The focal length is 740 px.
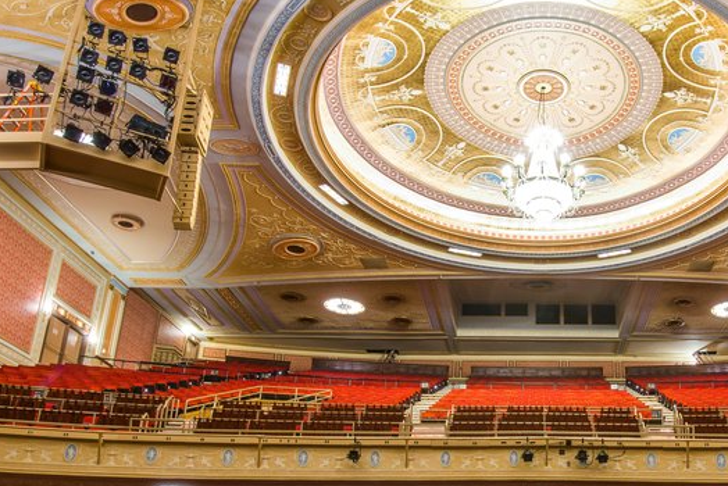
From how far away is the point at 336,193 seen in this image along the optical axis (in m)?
17.0

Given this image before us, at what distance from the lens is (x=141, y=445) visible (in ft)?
34.6

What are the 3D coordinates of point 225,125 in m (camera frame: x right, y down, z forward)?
(-2.33, -2.05, 15.07)

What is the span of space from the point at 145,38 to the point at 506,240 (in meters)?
9.67

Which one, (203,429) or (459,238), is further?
(459,238)

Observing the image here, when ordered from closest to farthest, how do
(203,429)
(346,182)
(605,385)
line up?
(203,429), (346,182), (605,385)

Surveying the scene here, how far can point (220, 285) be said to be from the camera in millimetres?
21046

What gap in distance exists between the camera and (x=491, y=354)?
23.6 m

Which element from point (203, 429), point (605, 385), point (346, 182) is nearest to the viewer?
point (203, 429)

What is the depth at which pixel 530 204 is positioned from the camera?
14662 millimetres

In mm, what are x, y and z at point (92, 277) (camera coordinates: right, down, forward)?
(-6292, 987, 20129)

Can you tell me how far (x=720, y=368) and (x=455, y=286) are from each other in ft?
28.9

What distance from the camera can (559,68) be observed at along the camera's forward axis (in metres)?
16.6

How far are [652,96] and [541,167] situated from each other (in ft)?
12.1

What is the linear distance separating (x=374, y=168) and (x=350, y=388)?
5.63m

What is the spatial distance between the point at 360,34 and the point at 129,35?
5046 millimetres

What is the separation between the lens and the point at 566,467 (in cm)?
939

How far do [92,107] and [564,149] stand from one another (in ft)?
34.6

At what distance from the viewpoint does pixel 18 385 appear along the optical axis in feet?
42.8

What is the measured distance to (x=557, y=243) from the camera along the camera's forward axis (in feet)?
60.2

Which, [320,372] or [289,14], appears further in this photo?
[320,372]

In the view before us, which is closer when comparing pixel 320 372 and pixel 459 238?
pixel 459 238

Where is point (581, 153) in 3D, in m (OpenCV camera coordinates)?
(5.35, -2.22, 17.91)
